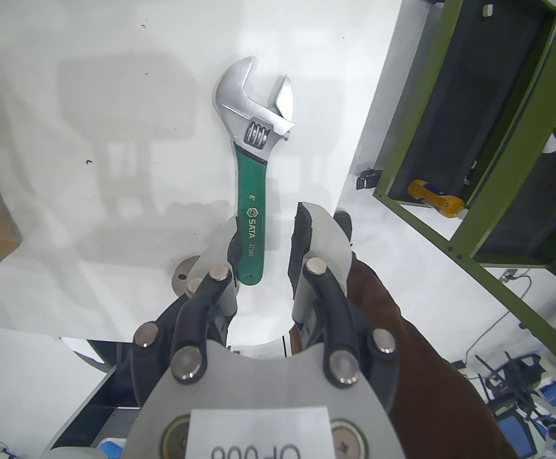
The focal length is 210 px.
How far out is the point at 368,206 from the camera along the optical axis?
87.0 centimetres

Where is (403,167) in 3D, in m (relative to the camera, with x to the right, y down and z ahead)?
(0.441, -0.186, 0.670)

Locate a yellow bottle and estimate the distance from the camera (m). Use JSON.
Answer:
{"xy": [433, 197], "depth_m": 0.625}

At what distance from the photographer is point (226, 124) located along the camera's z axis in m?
0.114

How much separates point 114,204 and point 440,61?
0.764m

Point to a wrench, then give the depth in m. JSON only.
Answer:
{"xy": [250, 204], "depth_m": 0.137}

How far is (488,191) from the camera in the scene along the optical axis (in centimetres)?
37.7

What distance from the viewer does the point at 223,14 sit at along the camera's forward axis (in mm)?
93

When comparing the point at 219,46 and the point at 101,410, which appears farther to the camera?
the point at 101,410

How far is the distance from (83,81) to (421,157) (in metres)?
0.827

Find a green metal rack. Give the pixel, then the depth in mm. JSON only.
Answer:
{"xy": [433, 130], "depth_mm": 616}

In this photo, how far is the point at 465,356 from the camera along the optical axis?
69.22 inches

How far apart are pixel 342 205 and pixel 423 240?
0.528 m

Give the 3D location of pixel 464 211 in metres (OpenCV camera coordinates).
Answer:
(0.557, -0.034, 0.561)

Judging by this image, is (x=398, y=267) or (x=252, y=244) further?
(x=398, y=267)

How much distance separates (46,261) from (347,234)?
890 millimetres

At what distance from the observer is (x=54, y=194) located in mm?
131

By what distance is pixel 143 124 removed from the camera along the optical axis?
11.5 centimetres

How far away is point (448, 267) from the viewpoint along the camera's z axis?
1142 mm

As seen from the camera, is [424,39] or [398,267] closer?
[424,39]
